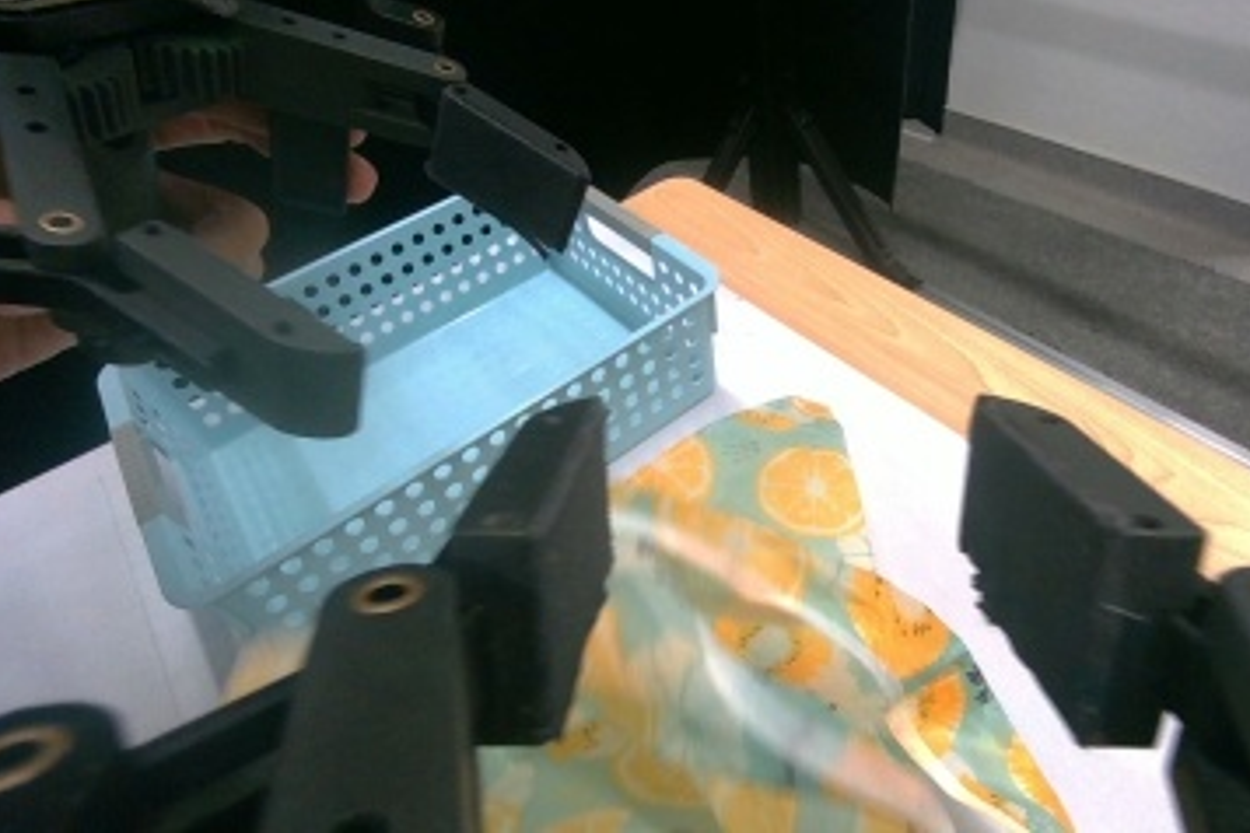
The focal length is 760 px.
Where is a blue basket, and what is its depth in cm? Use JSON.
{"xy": [502, 330], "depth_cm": 53.1}
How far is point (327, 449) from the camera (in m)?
0.47
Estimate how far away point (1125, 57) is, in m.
1.45
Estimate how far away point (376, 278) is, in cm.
49.5
